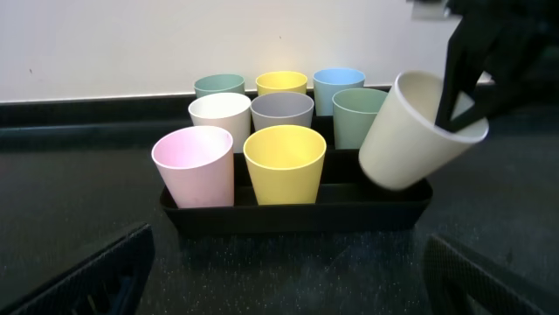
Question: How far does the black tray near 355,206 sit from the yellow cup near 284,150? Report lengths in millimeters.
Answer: 89

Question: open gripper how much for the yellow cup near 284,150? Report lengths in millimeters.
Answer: 65

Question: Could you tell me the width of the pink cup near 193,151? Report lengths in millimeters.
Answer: 65

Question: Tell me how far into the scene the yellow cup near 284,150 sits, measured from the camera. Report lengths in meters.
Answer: 0.292

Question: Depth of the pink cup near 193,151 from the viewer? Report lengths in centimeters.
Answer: 28.9

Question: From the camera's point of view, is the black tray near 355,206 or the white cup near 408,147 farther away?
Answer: black tray

